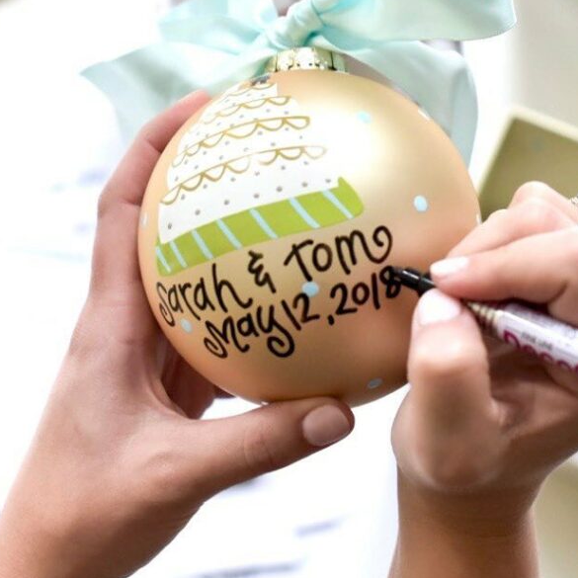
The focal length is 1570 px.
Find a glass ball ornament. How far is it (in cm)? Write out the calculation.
Pixel: (298, 230)
Edge pixels: (223, 388), (374, 82)
Apparent size = √((374 − 223)² + (388 − 82)²) = 341 px
Real size ≈ 10.4 cm
Depth = focal length × real size / apparent size = 1570 × 10.4 / 341 = 47.9 cm
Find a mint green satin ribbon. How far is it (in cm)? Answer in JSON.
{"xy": [342, 17], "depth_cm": 51.1}
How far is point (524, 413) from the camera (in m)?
0.455
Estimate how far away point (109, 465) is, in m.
0.517
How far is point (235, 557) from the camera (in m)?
0.662
